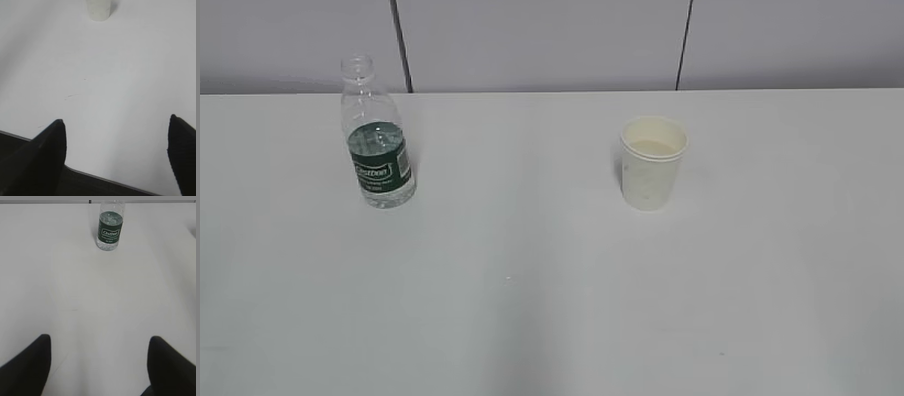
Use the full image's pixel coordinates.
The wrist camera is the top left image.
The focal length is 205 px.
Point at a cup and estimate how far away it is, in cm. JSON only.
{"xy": [98, 6], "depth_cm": 47.9}
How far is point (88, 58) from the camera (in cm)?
44.3
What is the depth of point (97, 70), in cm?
42.4
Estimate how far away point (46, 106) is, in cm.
37.2
